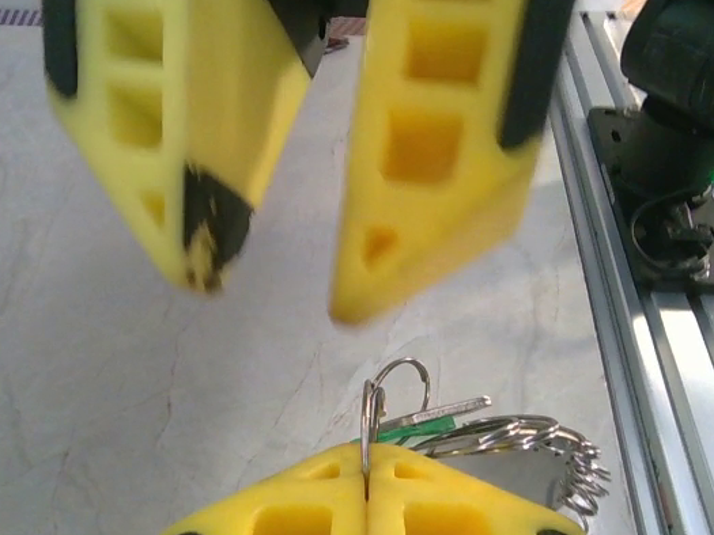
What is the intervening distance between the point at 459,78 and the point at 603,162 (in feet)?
1.24

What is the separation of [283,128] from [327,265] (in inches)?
9.43

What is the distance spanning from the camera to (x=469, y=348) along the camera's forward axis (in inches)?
12.06

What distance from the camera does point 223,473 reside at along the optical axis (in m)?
0.26

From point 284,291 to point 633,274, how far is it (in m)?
0.22

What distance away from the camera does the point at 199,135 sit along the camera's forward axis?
0.273 feet

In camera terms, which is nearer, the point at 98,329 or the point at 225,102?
the point at 225,102

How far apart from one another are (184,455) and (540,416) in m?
0.18

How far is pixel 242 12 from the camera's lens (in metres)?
0.09

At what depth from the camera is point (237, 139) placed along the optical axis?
0.10 meters

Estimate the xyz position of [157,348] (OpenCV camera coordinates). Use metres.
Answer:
(-0.117, 0.047, 0.313)

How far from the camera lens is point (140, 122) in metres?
0.09

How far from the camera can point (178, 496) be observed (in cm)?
25.5

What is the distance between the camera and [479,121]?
0.222ft

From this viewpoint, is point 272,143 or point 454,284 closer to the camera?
point 272,143

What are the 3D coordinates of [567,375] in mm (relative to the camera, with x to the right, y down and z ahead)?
(117, 60, 293)

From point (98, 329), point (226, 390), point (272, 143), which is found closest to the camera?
point (272, 143)

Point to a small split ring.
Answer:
[373, 416]
